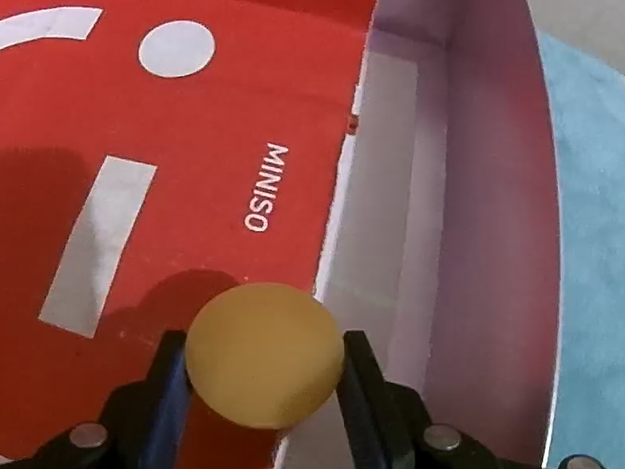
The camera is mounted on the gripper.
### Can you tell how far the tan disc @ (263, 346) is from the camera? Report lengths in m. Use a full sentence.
The tan disc @ (263, 346) has a depth from the camera of 0.11 m.

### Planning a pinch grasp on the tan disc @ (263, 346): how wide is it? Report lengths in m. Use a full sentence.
The real-world width of the tan disc @ (263, 346) is close to 0.04 m.

